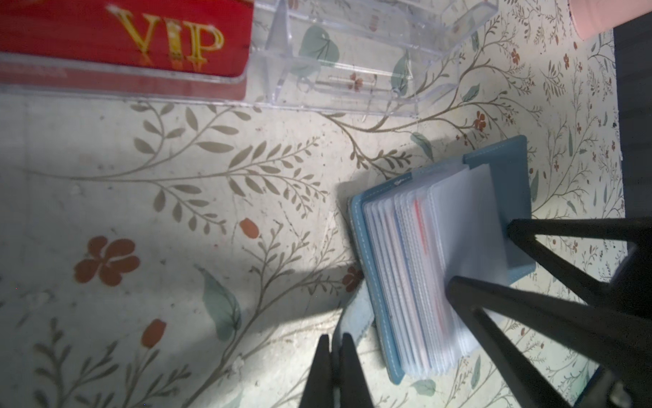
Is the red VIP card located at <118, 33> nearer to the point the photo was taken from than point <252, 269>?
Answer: yes
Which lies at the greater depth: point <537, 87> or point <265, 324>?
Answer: point <537, 87>
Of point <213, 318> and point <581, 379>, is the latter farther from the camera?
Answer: yes
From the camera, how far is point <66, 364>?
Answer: 81 mm
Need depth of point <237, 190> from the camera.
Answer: 107 mm
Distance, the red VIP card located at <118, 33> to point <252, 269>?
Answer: 87 mm
